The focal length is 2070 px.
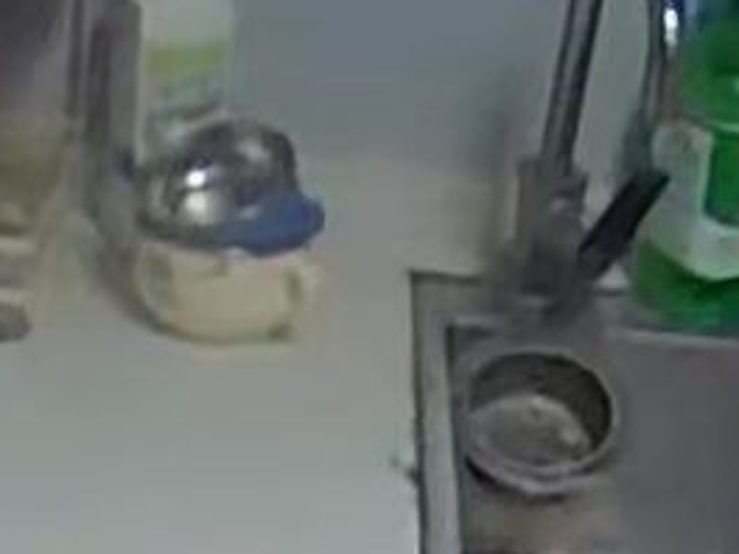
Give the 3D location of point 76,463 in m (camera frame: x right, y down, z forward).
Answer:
(-0.164, 0.104, 1.196)

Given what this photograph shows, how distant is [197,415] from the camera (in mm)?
1281

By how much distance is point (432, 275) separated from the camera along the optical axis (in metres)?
1.43

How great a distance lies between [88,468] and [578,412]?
1.125 feet

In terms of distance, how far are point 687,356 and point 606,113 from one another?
17.3 centimetres

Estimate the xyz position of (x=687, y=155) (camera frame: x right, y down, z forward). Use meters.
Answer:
(0.209, -0.080, 1.353)

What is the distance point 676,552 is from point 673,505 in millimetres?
44

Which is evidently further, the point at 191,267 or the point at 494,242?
the point at 494,242

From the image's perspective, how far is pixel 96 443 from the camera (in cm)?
121.0

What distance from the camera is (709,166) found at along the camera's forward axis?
1364mm

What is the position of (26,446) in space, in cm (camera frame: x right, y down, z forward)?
(-19.2, 9.5, 119.8)

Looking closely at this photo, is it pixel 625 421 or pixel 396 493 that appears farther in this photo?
pixel 625 421

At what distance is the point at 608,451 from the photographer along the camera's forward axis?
137.2 cm

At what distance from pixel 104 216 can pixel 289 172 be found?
0.14 m

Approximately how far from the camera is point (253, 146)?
1249 mm

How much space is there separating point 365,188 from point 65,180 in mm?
194

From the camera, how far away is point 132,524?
1171 millimetres

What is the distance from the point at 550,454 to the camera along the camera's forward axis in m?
1.37

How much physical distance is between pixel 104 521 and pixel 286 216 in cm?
21.1

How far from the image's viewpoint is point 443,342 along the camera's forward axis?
1.40 metres
